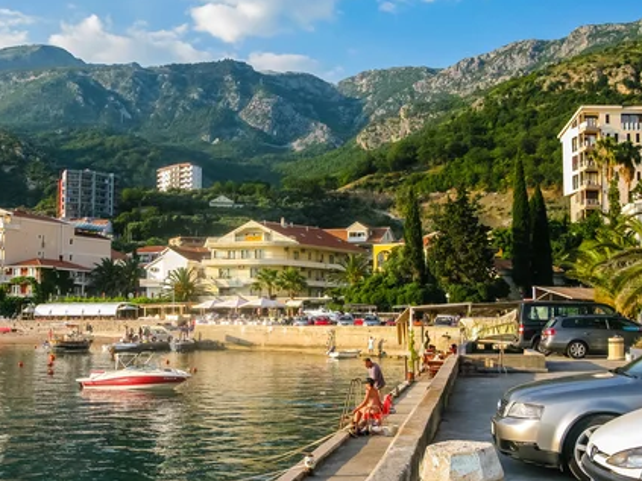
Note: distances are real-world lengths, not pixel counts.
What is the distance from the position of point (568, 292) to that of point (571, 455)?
38829 mm

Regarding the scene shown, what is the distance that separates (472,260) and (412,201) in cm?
779

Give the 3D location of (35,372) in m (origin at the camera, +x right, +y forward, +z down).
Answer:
(-18.09, 48.38, 8.38)

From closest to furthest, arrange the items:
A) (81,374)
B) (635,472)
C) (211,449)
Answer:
(635,472), (211,449), (81,374)

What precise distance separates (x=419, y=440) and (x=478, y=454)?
2512mm

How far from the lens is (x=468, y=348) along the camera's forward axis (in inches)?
1142

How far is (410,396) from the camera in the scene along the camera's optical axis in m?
21.0

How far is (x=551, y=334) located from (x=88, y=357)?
149 ft

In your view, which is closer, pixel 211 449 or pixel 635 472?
pixel 635 472

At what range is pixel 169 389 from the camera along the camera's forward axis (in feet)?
118

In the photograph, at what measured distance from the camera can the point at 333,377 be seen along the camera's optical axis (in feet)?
141

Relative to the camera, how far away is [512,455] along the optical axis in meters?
9.33

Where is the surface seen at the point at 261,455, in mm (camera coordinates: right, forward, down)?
(-1558, 20158, 5668)

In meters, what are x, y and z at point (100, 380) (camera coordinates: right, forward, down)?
(-10.50, 36.45, 6.66)

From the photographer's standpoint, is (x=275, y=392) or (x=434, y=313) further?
(x=434, y=313)

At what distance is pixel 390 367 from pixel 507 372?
78.9ft

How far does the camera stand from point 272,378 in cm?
4233

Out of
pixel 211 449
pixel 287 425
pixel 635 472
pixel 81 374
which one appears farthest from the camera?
pixel 81 374

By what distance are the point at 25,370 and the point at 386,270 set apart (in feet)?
124

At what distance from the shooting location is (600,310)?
1290 inches

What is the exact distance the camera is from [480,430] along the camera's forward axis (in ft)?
42.4

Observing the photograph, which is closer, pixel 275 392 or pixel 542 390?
pixel 542 390

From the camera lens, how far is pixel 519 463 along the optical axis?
10.2 metres
